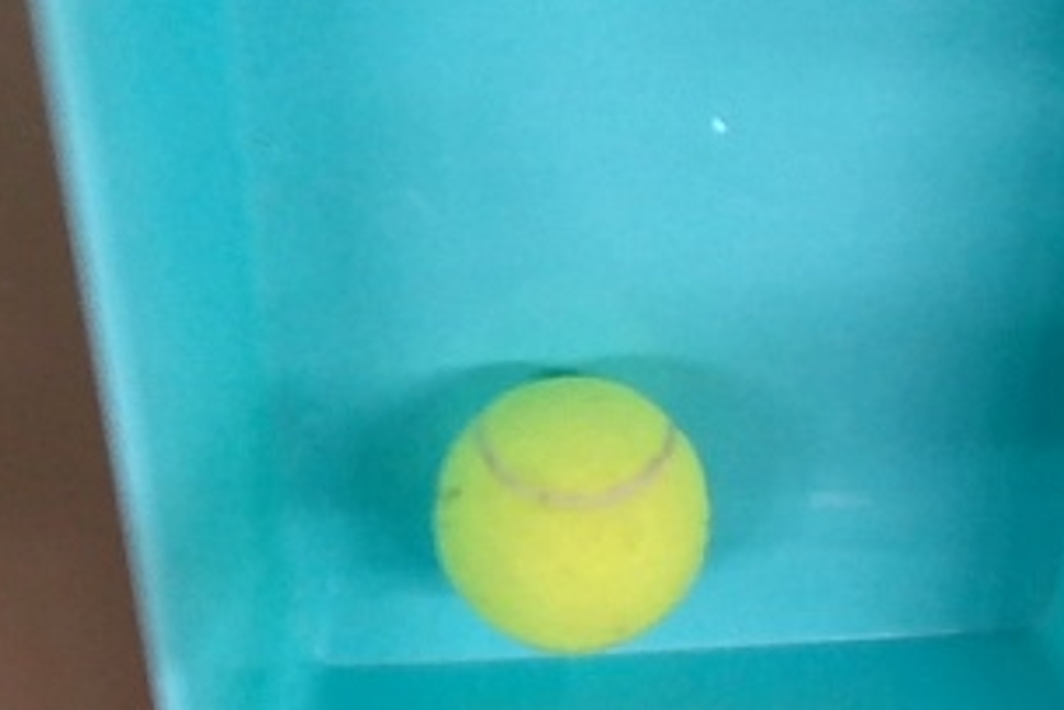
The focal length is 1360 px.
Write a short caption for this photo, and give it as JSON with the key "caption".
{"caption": "A yellow tennis ball in a turquoise container"}
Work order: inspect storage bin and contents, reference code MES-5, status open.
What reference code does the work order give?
Reference code MES-5
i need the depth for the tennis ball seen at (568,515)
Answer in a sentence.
The depth is 0.293 metres.
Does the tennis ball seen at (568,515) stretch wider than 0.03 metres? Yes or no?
Yes.
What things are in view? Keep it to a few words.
A tennis ball, a turquoise container, a brown surface
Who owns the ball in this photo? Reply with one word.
Unknown
